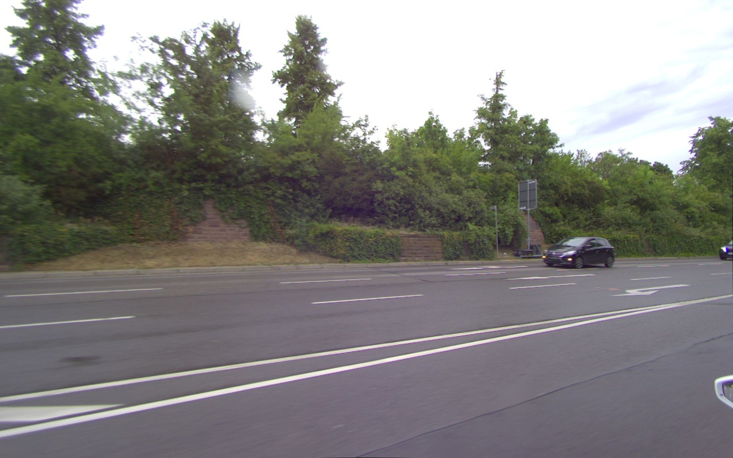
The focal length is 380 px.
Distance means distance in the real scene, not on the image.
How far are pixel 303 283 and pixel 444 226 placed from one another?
10876 millimetres

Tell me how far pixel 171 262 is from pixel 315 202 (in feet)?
22.9

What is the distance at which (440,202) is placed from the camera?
20.1m

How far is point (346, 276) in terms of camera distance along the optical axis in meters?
12.6

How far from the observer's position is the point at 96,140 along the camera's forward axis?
14907 millimetres

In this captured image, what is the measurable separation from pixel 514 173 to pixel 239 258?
19.0 m

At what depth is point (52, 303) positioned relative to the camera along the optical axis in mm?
7676

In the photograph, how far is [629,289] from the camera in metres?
10.6

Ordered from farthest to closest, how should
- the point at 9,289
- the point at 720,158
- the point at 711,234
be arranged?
the point at 720,158 → the point at 711,234 → the point at 9,289

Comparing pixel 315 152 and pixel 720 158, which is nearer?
pixel 315 152

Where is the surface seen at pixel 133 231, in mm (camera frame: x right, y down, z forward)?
(-9235, -22, 14714)

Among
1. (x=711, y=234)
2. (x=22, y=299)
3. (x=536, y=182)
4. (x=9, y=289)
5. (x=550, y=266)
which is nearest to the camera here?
(x=22, y=299)

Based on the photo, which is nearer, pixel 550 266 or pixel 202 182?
pixel 202 182

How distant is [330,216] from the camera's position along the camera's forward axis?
1860cm

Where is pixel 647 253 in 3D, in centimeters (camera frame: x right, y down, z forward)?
(1993, 151, 2691)

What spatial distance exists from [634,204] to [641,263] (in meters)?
14.0

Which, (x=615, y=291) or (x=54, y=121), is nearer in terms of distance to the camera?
(x=615, y=291)

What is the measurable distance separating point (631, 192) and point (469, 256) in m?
18.0

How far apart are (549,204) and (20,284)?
27601 millimetres

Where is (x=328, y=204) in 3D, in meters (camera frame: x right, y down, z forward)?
(-2.04, -1.31, 18.70)

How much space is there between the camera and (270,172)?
18018mm

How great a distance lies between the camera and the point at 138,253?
13.7 metres

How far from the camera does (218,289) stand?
964cm
